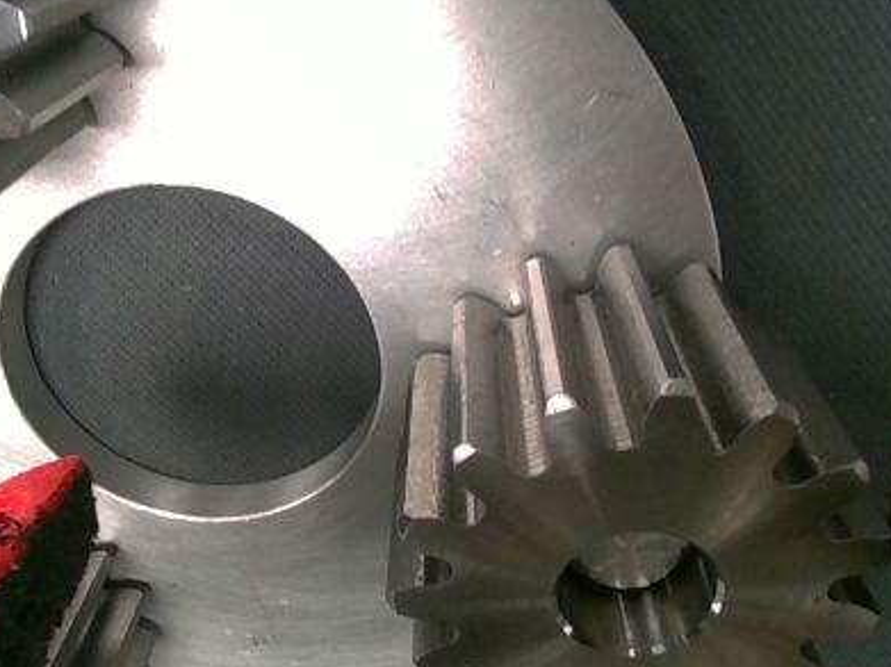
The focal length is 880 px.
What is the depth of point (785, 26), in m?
0.096
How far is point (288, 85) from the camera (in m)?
0.095
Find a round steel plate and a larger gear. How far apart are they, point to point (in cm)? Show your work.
Round steel plate: at (434, 21), depth ≈ 9.2 cm
Larger gear: at (639, 524), depth ≈ 8.2 cm
Gap across the image ≈ 5.3 cm
Depth gap = 9.2 - 8.2 = 1.0 cm
Total distance = √(gap across the image² + depth gap²) = √(5.3² + 1.0²) = 5.4 cm
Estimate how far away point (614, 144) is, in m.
0.097
